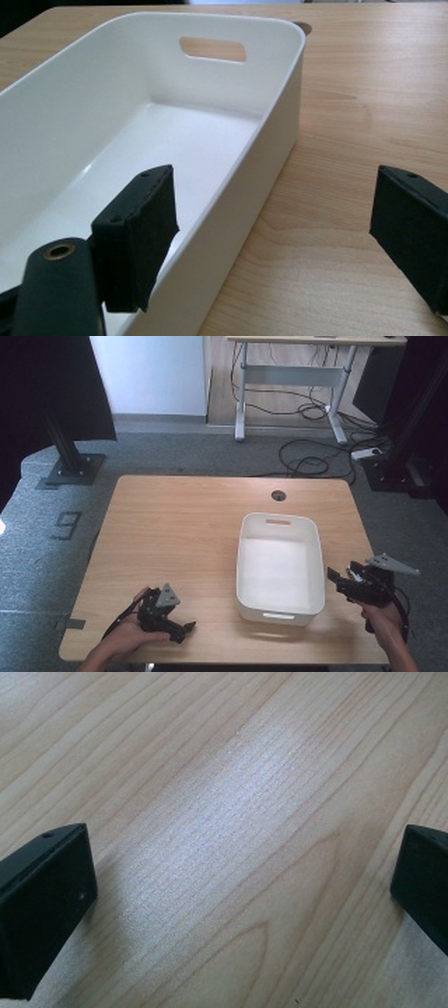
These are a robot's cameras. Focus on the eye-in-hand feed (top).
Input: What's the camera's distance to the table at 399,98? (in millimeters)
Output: That's 279 millimeters.
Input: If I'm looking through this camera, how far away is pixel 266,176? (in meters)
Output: That's 0.21 meters.
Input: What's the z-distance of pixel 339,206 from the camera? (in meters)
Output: 0.22 meters.
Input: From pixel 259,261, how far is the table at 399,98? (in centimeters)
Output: It comes to 21 centimeters.
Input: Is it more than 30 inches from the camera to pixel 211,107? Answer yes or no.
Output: No.
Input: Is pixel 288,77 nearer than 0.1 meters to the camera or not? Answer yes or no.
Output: No.
